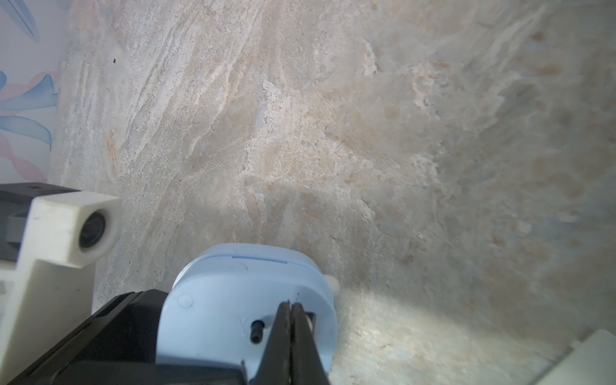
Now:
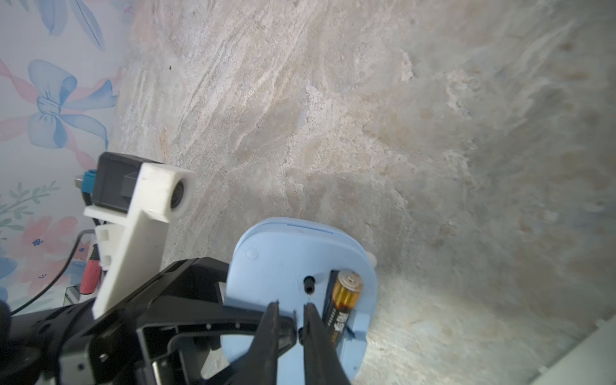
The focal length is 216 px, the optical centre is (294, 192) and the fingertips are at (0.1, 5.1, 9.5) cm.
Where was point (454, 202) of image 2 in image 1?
[423, 213]
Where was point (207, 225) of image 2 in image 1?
[163, 241]
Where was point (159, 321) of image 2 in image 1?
out of view
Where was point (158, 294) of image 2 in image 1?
[70, 359]
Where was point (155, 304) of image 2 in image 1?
[61, 377]
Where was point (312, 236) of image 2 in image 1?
[258, 274]
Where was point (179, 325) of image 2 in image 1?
out of view
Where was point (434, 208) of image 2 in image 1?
[403, 219]
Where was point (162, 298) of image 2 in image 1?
[72, 367]
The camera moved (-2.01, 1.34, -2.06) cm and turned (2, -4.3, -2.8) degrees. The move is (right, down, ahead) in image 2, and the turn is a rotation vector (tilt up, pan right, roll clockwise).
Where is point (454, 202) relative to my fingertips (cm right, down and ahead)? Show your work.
Match in image 1: (423, 213)
Lens distortion: small
With the camera's turn undone = (423, 213) rotated by (-2, 4.3, 2.8) degrees = (445, 229)
Shift in y = 229 - 202 = 27 px
Pixels from centre = 229 - 192 = 37 px
Depth = (focal length · move down - pixels from centre · move ahead) / shift = (216 · 1.34 - 37 · (-2.06)) / 27 = (289.44 - (-76.22)) / 27 = 365.66 / 27 = 13.5 cm
Right of the camera = (x - centre x) · depth / focal length = (454 - 294) · 13.5 / 216 = 10.0 cm
Down from the camera = (y - centre y) · depth / focal length = (202 - 192) · 13.5 / 216 = 0.6 cm
From the fingertips = (right, down, depth) - fingertips = (10.0, 0.6, 13.5) - (0.1, 5.1, 9.5) = (9.9, -4.5, 4.0) cm
Between the fingers? no
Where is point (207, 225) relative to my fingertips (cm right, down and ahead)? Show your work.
Match in image 1: (163, 241)
Lens distortion: small
With the camera's turn undone = (163, 241) rotated by (-2, 4.3, 2.8) degrees = (181, 241)
Shift in x = 181 - 207 = -26 px
Pixels from centre = 181 - 294 = -113 px
Depth = (focal length · move right - pixels from centre · move ahead) / shift = (216 · (-2.01) - (-113) · (-2.06)) / (-26) = (-434.16 - 232.78) / (-26) = -666.94 / (-26) = 25.7 cm
Right of the camera ≈ -10.3 cm
Down from the camera ≈ 3.6 cm
From the fingertips = (right, down, depth) - fingertips = (-10.3, 3.6, 25.7) - (0.1, 5.1, 9.5) = (-10.4, -1.5, 16.2) cm
Between the fingers? no
